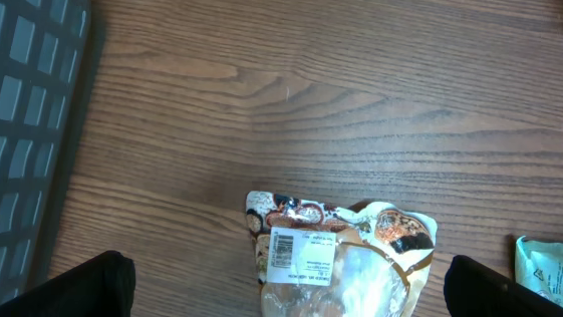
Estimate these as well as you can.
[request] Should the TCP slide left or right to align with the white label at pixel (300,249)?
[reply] Right, judging by the image.
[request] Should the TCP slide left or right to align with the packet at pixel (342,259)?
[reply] Right, judging by the image.
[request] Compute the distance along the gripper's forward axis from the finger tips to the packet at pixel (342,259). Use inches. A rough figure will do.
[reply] Approx. 5 in.
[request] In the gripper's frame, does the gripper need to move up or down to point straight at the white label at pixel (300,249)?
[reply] Move the gripper down.
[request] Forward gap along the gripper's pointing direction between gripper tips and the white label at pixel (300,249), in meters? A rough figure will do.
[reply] Close to 0.11 m.
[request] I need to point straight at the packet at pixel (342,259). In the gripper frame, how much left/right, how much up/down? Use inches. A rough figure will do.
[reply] Move the gripper 2 in right and 4 in down.
